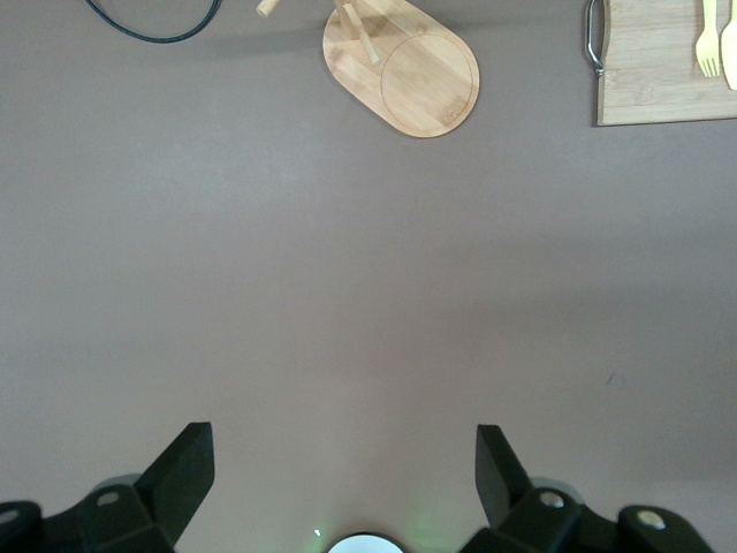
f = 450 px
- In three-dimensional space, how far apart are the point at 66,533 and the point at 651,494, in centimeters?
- around 82.2 cm
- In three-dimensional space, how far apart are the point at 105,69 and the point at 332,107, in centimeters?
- around 31.8 cm
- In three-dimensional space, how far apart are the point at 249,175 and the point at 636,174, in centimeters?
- around 53.2 cm
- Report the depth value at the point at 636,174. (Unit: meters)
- around 0.602 m
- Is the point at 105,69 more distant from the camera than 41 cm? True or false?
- true
